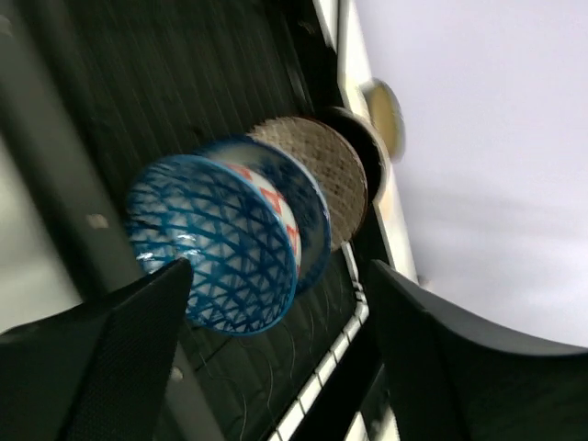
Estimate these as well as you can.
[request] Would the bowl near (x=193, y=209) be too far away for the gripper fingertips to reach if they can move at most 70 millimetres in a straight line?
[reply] Yes.
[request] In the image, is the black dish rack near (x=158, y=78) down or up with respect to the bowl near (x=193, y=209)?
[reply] Up.
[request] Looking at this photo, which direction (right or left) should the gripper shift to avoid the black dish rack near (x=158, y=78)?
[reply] Right.
